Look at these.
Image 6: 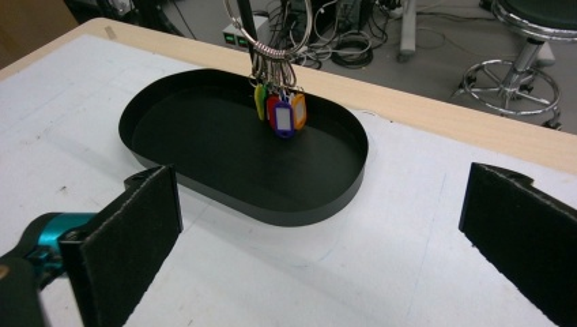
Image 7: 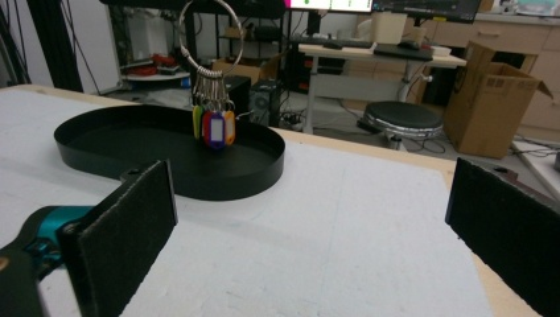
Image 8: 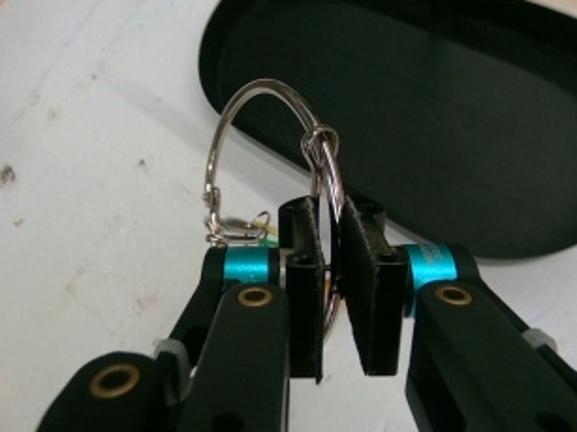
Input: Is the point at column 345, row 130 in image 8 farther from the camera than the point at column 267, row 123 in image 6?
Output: no
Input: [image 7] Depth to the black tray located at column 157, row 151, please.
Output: 38.3 cm
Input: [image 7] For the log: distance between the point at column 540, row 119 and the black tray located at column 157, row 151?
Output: 296.1 cm
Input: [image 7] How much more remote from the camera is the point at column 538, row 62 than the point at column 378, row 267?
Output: 192.1 cm
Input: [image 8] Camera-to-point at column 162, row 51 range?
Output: 36.4 cm
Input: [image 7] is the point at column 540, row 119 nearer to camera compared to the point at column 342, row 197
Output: no
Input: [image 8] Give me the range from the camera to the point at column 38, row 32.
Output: 42.8 cm
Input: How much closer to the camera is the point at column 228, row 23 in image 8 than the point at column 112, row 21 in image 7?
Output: 233.0 cm
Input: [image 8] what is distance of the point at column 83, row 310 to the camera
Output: 32.5 cm
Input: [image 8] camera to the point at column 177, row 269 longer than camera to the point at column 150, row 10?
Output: no
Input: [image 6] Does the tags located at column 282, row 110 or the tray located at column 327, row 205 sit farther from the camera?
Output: the tags
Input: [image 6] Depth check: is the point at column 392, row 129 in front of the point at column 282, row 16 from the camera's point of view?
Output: yes
